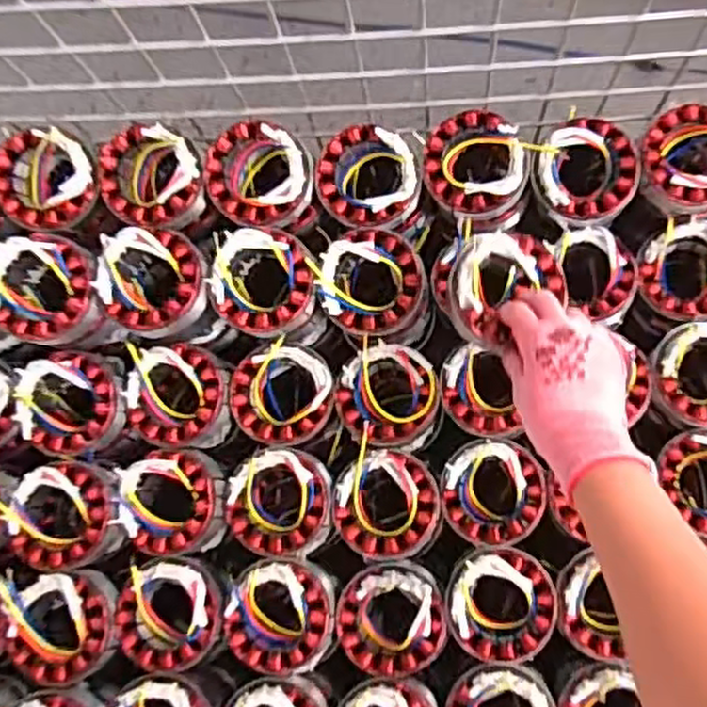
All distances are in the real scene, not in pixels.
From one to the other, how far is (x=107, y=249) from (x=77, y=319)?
0.064m

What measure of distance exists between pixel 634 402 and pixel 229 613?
1.225ft

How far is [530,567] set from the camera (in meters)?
0.594

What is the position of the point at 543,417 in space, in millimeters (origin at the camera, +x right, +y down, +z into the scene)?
(122, 41, 463)

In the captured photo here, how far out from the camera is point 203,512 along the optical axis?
62.8 centimetres

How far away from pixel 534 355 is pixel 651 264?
0.725 feet

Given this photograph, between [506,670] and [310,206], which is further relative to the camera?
[310,206]

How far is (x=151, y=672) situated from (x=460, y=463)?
29.8 centimetres

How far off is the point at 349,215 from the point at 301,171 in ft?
0.170

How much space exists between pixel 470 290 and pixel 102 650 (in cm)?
41.0

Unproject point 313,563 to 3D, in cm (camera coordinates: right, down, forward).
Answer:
(-3.3, 18.2, 65.3)

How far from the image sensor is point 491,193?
59.1 centimetres

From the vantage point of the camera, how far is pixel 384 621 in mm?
689

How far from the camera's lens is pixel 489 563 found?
0.582 m

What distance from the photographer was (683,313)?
613 millimetres

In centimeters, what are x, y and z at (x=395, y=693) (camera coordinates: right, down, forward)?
(3.5, 26.6, 58.6)

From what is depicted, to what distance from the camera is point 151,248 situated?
2.006 feet

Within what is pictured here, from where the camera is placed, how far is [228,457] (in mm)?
678

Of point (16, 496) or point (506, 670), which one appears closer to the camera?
point (506, 670)

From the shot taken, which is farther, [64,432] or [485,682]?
[64,432]

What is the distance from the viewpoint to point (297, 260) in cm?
59.8
